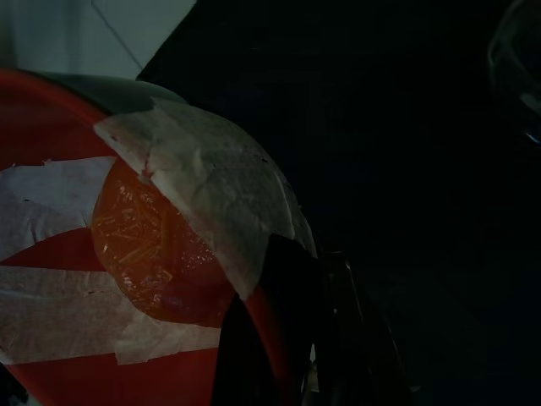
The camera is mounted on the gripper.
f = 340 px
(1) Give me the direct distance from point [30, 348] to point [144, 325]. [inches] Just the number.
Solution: 1.9
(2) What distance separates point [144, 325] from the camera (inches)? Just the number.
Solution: 6.4
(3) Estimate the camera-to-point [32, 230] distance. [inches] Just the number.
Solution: 5.8
